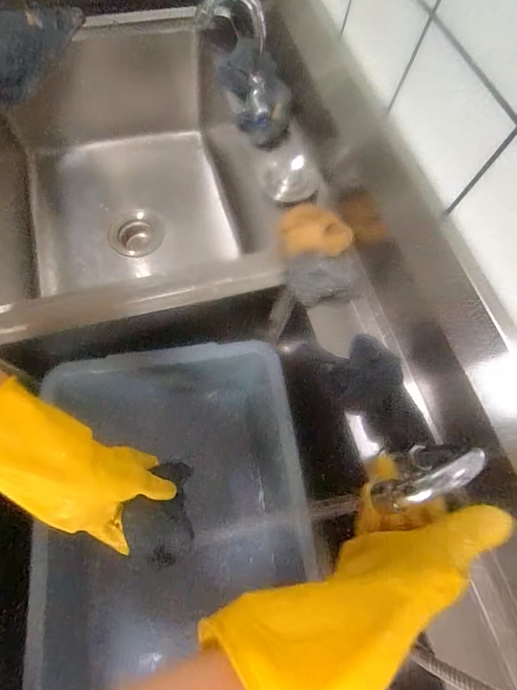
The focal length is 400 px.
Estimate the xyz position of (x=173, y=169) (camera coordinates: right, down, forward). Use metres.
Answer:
(-0.184, -0.384, 0.802)

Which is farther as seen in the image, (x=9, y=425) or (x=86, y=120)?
(x=86, y=120)

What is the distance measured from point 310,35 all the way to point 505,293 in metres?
0.464

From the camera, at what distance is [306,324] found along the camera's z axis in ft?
1.711

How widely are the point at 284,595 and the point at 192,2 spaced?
868mm

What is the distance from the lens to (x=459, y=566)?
0.308 metres

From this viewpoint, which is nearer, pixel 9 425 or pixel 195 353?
pixel 9 425

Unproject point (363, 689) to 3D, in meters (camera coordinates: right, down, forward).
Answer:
(0.056, 0.188, 0.256)

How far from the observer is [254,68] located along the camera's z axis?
595 mm

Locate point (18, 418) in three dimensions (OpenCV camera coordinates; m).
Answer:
(-0.206, 0.057, 0.337)

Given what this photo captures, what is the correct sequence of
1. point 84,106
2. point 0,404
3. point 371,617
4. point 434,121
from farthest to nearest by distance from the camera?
1. point 84,106
2. point 434,121
3. point 0,404
4. point 371,617

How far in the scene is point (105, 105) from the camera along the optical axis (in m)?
1.020

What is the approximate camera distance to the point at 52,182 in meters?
0.764

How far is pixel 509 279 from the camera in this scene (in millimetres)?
380

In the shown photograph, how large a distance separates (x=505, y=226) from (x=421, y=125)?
24.0cm

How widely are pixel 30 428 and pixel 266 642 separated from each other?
0.238 m

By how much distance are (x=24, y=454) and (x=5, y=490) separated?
4.8 cm

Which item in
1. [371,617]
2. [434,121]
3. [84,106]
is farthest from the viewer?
[84,106]

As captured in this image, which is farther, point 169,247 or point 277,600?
point 169,247

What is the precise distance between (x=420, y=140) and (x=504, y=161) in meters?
0.246

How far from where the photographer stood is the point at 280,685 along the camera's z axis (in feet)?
0.807

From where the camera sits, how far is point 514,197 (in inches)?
13.53

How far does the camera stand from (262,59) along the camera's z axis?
1.894 ft
